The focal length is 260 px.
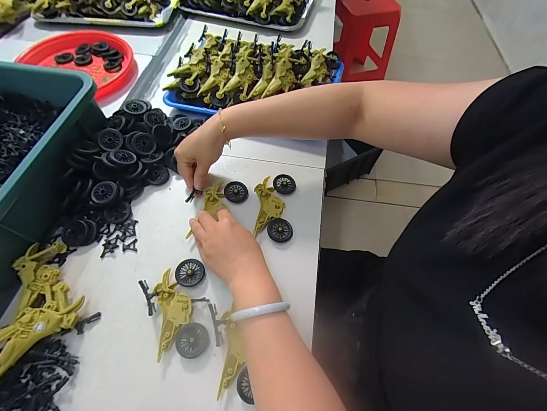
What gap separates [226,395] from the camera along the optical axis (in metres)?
0.295

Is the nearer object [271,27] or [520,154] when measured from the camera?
[520,154]

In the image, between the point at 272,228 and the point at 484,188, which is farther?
the point at 272,228

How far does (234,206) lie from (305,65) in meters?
0.304

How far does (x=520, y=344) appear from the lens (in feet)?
0.502

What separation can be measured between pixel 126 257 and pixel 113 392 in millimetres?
161

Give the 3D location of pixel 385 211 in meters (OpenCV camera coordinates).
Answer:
(0.591, 0.033, 1.351)

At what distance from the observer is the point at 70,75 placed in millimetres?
413

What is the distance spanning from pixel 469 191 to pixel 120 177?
453 millimetres

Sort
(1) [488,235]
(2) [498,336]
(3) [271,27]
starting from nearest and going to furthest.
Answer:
1. (2) [498,336]
2. (1) [488,235]
3. (3) [271,27]

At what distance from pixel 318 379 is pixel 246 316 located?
0.089 m

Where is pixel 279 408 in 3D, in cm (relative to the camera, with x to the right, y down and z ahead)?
(0.5, 16.6, 21.0)

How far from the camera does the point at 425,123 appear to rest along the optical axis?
0.273 m

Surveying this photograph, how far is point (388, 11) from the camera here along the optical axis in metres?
1.375

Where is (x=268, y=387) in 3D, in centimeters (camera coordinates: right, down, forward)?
(-0.5, 16.0, 22.6)

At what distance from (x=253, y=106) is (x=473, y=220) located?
281mm

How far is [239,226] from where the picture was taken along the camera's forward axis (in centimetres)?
33.9

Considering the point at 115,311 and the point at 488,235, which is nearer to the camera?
the point at 488,235

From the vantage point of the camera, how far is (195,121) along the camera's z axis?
49.0 cm

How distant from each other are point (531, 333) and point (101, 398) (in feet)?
1.319

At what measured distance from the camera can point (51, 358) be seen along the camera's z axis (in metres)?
0.298

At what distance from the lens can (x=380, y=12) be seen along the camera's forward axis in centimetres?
137.3

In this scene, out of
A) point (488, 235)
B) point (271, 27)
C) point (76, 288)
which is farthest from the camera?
point (271, 27)
